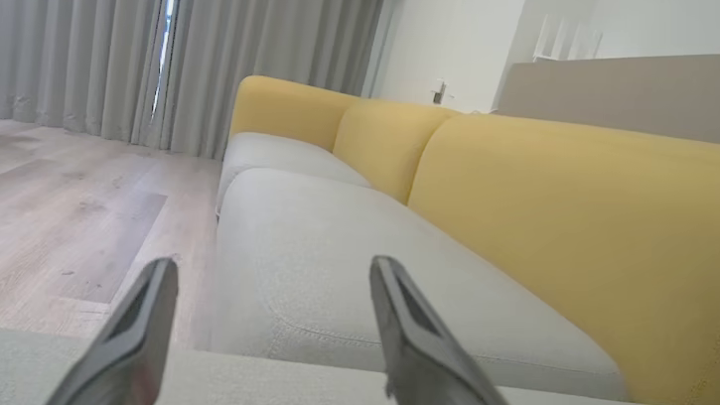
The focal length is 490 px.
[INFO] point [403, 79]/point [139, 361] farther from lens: point [403, 79]
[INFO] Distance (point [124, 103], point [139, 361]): 3.70 m
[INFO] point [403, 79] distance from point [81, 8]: 2.22 m
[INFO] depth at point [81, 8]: 3.09 m
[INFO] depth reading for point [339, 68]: 3.68 m
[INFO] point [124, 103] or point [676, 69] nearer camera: point [676, 69]
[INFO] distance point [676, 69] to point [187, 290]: 1.33 m
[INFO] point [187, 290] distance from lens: 1.30 m
